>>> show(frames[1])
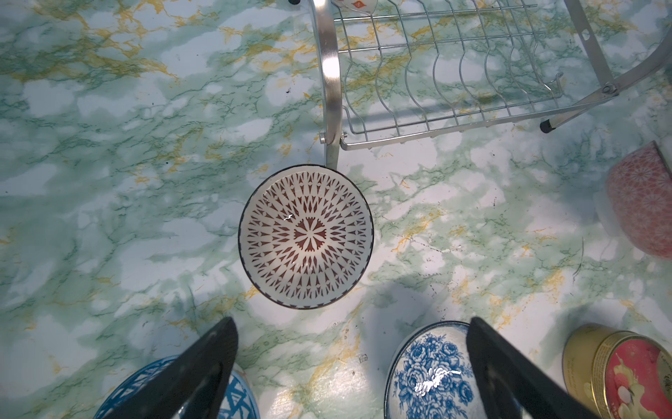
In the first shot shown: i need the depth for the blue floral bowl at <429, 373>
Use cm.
about 24.0 cm
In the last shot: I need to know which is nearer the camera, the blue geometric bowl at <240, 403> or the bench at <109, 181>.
the blue geometric bowl
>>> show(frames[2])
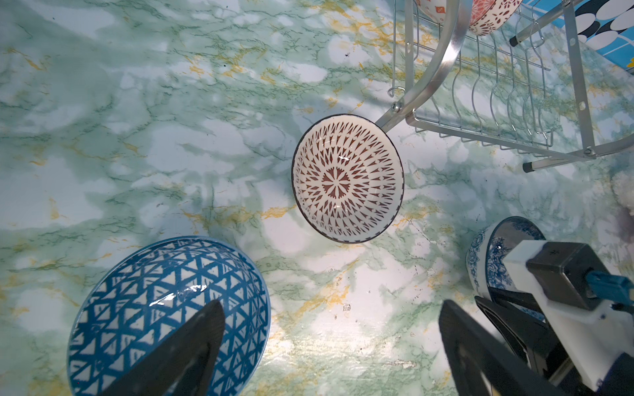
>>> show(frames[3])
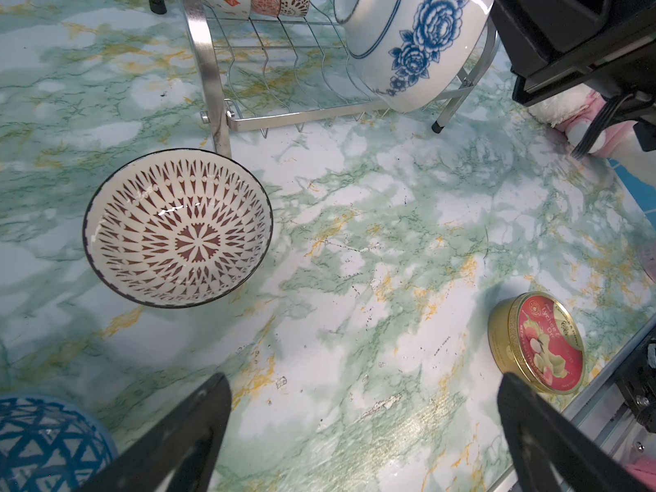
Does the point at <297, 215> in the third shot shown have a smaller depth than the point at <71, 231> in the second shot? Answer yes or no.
no
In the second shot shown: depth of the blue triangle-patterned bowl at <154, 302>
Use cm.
about 18.2 cm
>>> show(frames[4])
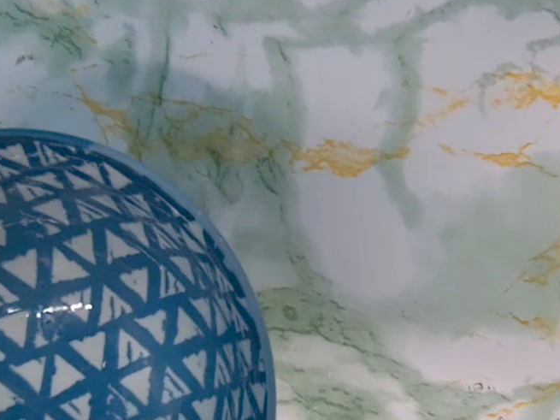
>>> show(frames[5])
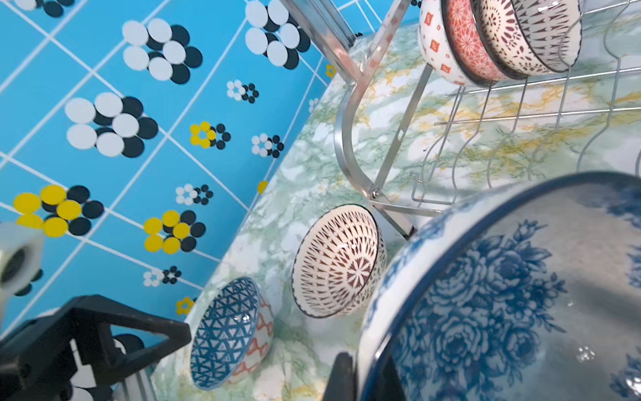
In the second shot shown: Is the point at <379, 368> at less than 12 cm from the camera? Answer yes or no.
no
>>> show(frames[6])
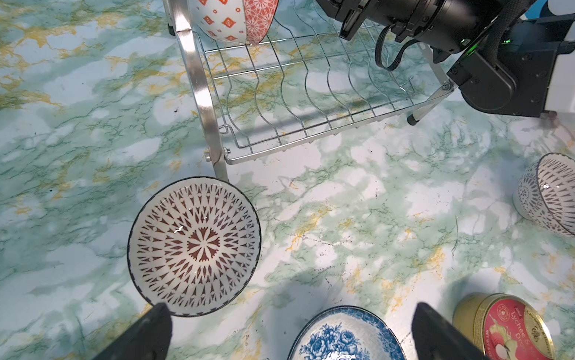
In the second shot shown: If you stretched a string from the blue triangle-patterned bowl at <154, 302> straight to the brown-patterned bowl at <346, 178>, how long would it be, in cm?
about 20.5 cm
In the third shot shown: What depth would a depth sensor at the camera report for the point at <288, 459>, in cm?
about 22.6 cm
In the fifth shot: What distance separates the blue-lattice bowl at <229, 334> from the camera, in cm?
about 45.7 cm
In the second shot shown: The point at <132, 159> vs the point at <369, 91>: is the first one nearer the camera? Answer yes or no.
yes
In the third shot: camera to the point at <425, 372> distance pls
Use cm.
about 27.4 cm
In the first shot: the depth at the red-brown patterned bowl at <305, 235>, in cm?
about 24.6 cm
